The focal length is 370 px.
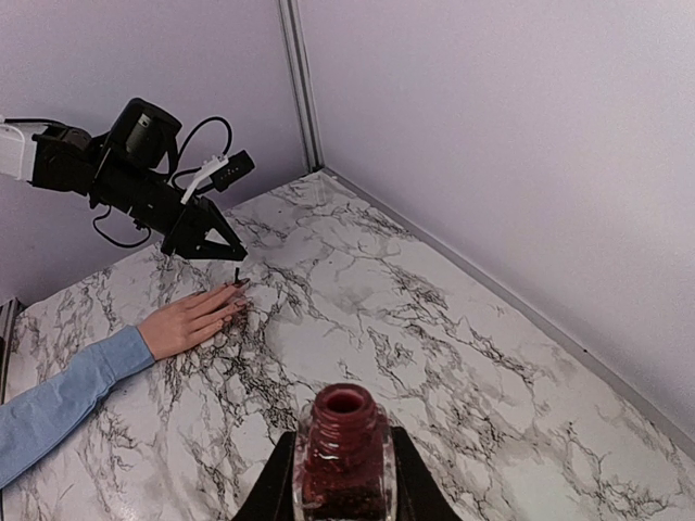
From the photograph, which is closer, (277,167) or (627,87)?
(627,87)

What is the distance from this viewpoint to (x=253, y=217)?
26.20 inches

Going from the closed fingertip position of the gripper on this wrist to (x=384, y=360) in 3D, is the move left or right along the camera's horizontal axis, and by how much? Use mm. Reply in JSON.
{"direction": "right", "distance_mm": 51}

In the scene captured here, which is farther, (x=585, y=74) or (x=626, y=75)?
(x=585, y=74)

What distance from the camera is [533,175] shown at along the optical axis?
36.7 centimetres

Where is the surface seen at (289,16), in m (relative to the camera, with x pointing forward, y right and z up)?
(0.615, -0.094, 0.462)

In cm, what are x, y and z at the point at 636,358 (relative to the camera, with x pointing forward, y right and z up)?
(31.5, 33.3, -11.3)

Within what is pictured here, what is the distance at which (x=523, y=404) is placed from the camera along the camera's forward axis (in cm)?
33.4

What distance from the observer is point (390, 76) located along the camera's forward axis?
500mm

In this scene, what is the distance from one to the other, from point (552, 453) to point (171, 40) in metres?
0.805

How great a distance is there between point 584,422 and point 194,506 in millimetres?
398

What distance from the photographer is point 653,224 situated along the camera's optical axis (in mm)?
258

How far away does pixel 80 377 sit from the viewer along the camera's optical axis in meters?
0.373

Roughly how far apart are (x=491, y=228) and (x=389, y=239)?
0.162m

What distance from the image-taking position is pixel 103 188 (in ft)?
1.190

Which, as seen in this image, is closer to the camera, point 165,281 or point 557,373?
point 557,373

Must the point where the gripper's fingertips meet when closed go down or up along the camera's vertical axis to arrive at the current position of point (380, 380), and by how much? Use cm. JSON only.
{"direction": "down", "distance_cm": 8.0}

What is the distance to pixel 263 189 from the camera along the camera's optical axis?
79.7cm

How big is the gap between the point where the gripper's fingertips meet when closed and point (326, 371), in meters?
0.318

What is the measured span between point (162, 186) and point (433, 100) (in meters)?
0.354

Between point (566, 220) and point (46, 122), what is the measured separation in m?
0.606

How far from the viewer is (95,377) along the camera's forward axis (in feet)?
1.238

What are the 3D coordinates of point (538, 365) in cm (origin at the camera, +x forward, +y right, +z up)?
(36.4, 22.2, -12.0)

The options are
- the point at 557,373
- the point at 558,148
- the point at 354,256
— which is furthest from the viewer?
the point at 354,256

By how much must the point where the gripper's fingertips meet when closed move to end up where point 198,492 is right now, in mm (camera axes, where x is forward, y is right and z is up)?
(208, -139, -179)

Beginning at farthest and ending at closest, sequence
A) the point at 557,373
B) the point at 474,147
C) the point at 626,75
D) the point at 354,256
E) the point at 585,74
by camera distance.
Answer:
1. the point at 354,256
2. the point at 474,147
3. the point at 557,373
4. the point at 585,74
5. the point at 626,75

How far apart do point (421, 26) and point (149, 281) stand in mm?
555
